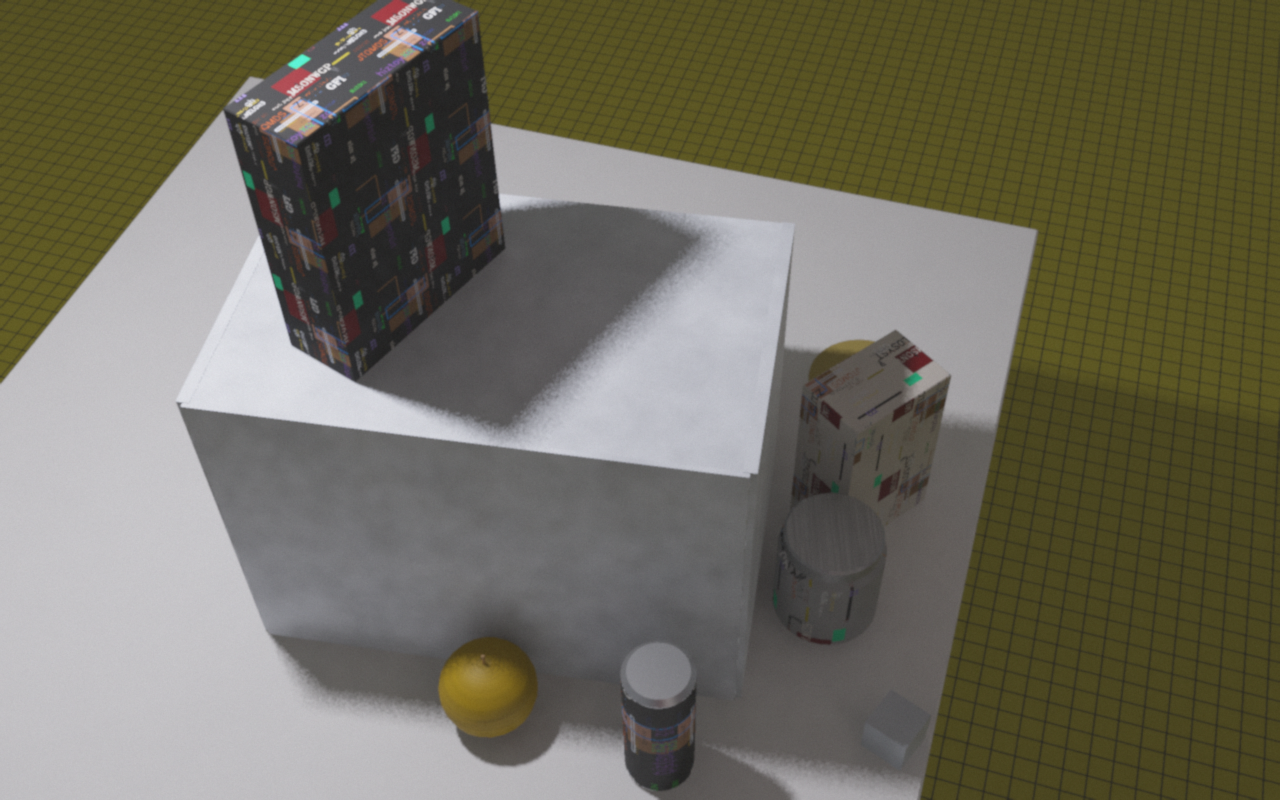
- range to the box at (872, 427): 110.9 cm
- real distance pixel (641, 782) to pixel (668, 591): 15.6 cm
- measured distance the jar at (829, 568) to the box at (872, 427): 11.3 cm
